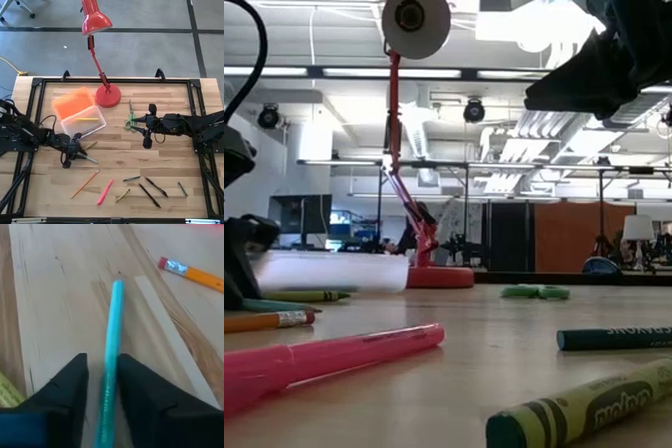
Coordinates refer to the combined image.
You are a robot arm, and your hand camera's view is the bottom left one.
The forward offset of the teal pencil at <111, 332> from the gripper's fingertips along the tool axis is 1.0 centimeters.
